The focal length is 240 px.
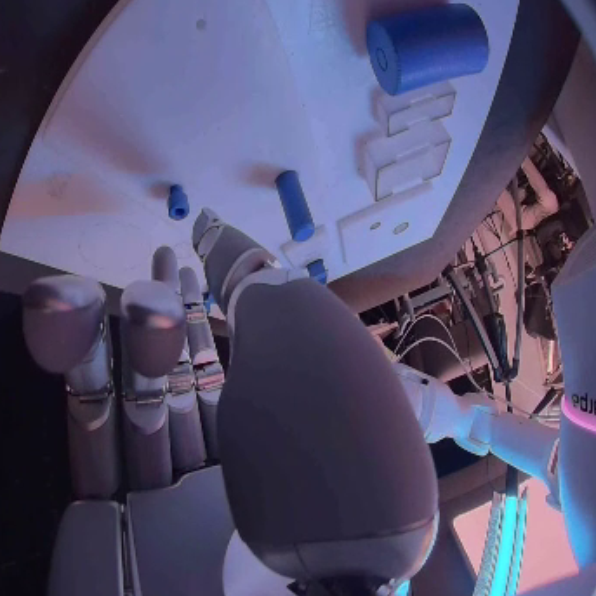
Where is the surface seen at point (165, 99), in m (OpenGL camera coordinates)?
(-0.059, 0.080, -0.087)

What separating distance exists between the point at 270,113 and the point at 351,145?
7.0 centimetres

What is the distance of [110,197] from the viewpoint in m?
0.12

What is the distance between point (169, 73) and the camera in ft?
0.26

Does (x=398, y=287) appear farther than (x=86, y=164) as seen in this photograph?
Yes

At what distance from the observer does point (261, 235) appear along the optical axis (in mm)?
224

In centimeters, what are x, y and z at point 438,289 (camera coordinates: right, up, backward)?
(93.9, 6.1, -144.2)

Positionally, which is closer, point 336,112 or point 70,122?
point 70,122

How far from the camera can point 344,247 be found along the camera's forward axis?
30.3 cm

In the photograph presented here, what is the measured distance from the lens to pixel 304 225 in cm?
14.2

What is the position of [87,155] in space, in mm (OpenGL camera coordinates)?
(-109, 67, -85)

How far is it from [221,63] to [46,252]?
17.2 centimetres

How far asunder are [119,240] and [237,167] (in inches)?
4.20

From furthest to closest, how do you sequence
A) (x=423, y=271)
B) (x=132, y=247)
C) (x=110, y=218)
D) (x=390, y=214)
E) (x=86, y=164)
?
(x=423, y=271) > (x=390, y=214) > (x=132, y=247) > (x=110, y=218) > (x=86, y=164)

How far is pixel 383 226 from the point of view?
0.905 feet

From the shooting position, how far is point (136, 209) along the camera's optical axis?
134 mm

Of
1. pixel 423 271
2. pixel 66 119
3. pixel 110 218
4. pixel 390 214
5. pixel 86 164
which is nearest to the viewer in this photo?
pixel 66 119

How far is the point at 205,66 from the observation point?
85mm

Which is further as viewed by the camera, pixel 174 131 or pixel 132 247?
pixel 132 247

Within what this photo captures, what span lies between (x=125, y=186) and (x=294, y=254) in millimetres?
185

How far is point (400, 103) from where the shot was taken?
0.13 metres

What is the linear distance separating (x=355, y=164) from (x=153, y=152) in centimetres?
15.0

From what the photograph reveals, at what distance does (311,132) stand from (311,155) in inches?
0.69
